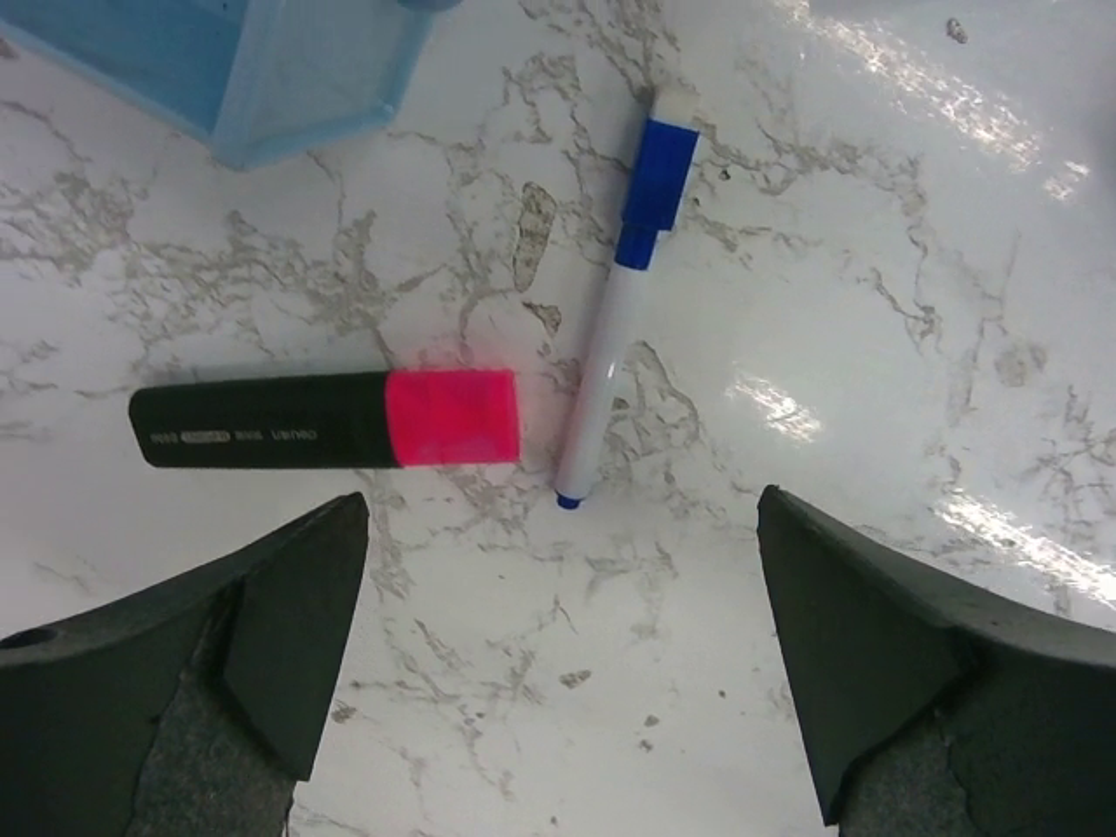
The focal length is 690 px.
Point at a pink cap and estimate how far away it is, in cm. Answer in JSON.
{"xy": [447, 417], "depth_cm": 17.6}
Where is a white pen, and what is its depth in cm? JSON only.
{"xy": [668, 147], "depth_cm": 15.1}
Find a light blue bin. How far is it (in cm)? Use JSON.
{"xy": [265, 79], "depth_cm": 9.0}
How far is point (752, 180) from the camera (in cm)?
16.5
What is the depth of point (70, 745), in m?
0.061
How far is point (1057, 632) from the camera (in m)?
0.074
